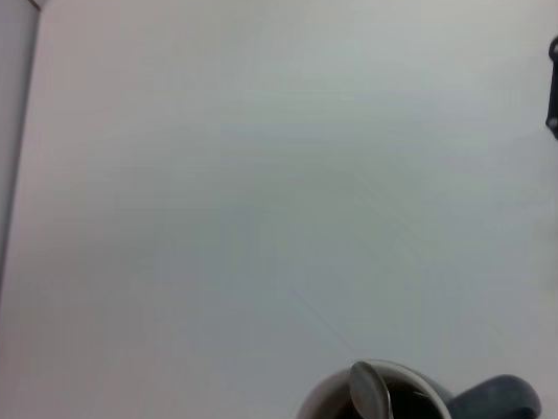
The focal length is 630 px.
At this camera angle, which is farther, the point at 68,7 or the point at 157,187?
the point at 68,7

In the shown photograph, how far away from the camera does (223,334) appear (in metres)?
0.422

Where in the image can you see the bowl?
(413, 416)

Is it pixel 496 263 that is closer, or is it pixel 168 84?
pixel 496 263

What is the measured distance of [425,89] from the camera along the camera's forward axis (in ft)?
1.490

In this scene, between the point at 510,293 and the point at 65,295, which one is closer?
the point at 510,293

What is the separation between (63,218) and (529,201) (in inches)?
14.65

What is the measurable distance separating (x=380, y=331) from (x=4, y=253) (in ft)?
1.192

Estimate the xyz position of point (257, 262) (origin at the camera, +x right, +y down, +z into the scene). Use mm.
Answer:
(-15, 37, 435)

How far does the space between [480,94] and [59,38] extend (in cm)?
45.7

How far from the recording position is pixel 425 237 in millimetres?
397

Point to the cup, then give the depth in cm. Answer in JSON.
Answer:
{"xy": [485, 409], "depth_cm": 30.2}

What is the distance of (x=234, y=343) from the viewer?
41.5 cm

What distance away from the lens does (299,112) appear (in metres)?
0.495

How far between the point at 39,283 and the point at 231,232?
6.90 inches

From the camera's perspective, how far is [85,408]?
0.435m

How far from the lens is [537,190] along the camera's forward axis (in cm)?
38.5

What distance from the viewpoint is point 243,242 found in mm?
449

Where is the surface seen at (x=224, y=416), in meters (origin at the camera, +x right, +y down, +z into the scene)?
(-0.034, 0.128, 0.394)
